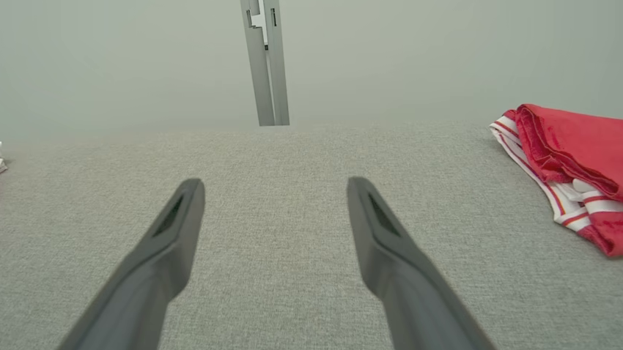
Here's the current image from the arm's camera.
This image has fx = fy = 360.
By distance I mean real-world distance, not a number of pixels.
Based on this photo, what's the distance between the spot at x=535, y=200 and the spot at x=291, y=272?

21.9 cm

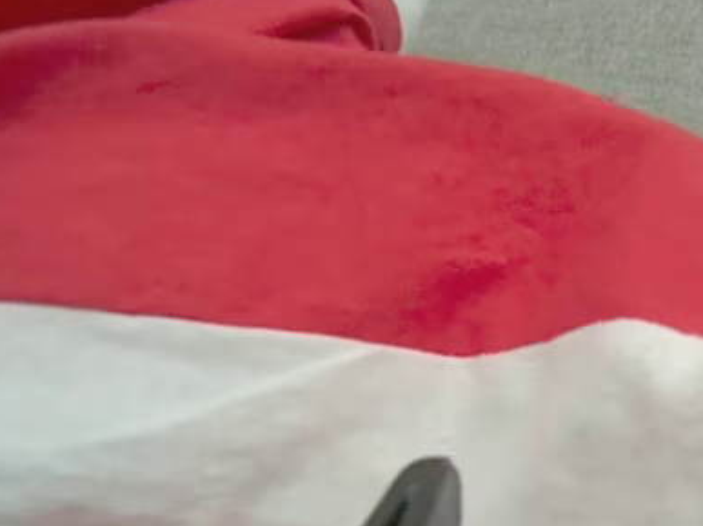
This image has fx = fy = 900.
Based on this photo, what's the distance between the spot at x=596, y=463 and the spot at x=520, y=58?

16.0 cm

